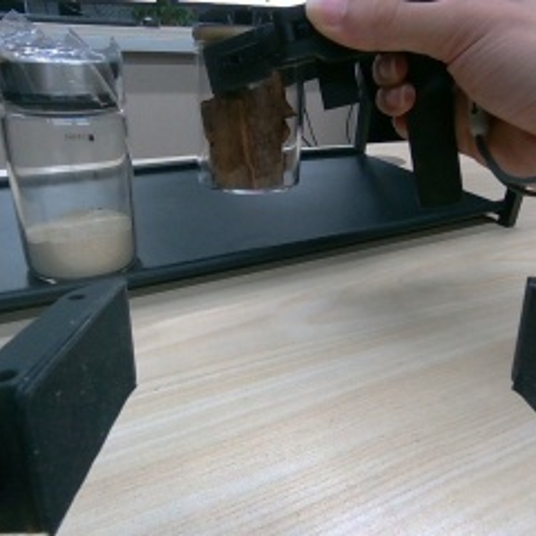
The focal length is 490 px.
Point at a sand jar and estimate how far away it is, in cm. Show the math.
Pixel: (251, 117)
Edge pixels: (201, 110), (301, 105)
Size in pixels = sqrt((301 - 201)**2 + (110 - 105)**2) = 100 px
Physical size ~ 5.8 cm
Depth = focal length * physical size / size in pixels = 490 * 5.8 / 100 = 28.4 cm
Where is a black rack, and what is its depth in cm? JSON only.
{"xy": [208, 231], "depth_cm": 32.2}
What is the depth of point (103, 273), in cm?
25.2
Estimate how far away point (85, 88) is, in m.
0.210
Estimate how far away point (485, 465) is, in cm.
17.0
